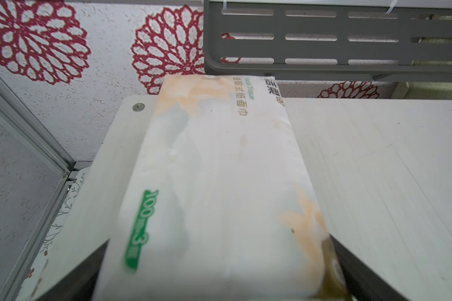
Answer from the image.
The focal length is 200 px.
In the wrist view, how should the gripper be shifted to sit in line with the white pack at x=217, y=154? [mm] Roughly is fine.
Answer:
4 mm left / 36 mm up
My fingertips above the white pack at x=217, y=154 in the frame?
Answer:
no
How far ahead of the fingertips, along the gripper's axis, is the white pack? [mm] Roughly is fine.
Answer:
about 16 mm
